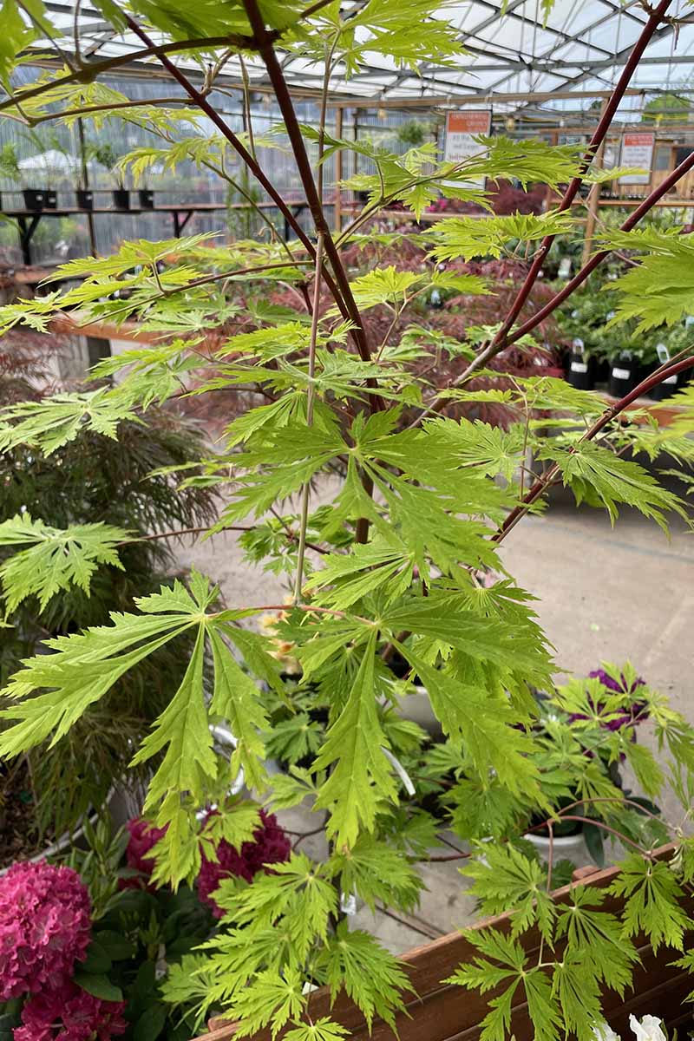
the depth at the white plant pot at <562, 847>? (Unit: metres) 2.184 m.
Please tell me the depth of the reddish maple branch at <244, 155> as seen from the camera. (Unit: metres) 1.178 m.
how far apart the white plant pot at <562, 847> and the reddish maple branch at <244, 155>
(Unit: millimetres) 1595 mm.
